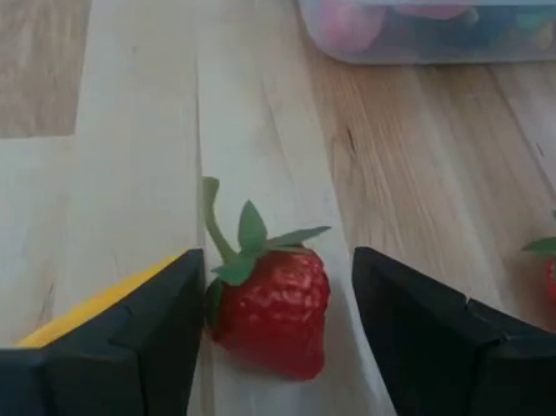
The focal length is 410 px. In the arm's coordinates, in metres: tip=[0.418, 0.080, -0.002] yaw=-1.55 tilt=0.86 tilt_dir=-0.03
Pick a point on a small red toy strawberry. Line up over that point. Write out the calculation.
Small red toy strawberry: pixel (269, 304)
Going straight down, the gripper lands at: (281, 262)
Gap right in the picture ~ -0.005 m
Gap up in the picture ~ -0.014 m
Picture right, in the arm's axes = (cos(yaw), sin(yaw)) = (cos(-1.55), sin(-1.55)) = (0.021, -1.000)
Picture up, in the arm's axes = (-sin(yaw), cos(yaw)) = (1.000, 0.021)
Move = gap right * picture right + gap up * picture up = -0.005 * (0.021, -1.000) + (-0.014) * (1.000, 0.021) = (-0.014, 0.005) m
Goal = tip + move = (0.418, 0.080) + (-0.014, 0.005) = (0.404, 0.085) m
Length of the move = sqrt((-0.014)**2 + 0.005**2) = 0.015 m
Lined up before the move (within 0.02 m)? 0.015 < 0.02, so yes
